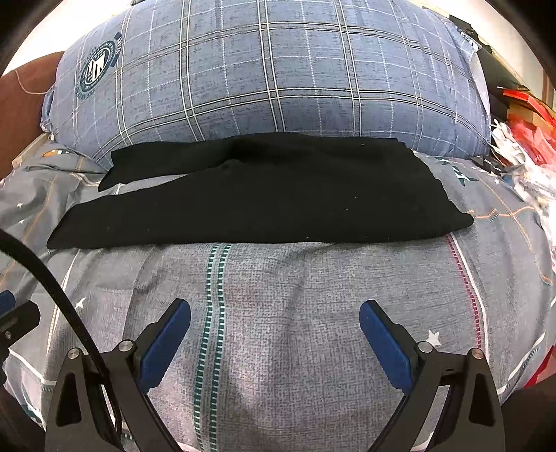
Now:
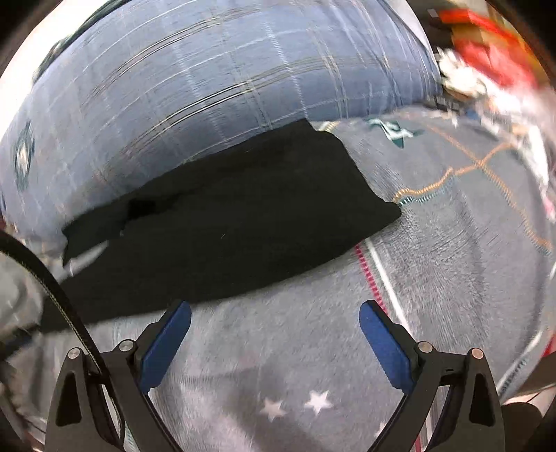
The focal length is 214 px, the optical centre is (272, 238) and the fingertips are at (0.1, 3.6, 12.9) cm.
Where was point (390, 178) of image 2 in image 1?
[463, 201]
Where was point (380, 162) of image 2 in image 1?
[455, 189]
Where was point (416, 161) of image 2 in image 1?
[472, 198]
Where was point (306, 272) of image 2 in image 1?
[405, 242]
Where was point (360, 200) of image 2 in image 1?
[444, 207]
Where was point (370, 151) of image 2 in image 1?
[447, 179]
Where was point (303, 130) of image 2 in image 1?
[399, 146]
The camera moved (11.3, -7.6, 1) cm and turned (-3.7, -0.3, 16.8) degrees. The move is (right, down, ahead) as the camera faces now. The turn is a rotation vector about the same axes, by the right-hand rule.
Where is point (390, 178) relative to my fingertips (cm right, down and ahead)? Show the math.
Match in image 1: (463, 201)
Lens distortion: too large to triangulate
Estimated depth ≈ 19.5 cm
Right of the camera ≈ 12.4 cm
Down from the camera ≈ -6.3 cm
Offset = (right, down, depth) - fingertips = (12.4, -6.3, 19.5) - (0.1, 3.6, 12.9) = (12.3, -9.9, 6.6) cm
Would closing now pinch that exact spot? no
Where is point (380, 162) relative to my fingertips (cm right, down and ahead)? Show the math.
Match in image 1: (455, 189)
Lens distortion: too large to triangulate
Estimated depth ≈ 21.2 cm
Right of the camera ≈ 12.4 cm
Down from the camera ≈ -8.7 cm
Offset = (right, down, depth) - fingertips = (12.4, -8.7, 21.2) - (0.1, 3.6, 12.9) = (12.3, -12.3, 8.3) cm
Would closing now pinch that exact spot? no
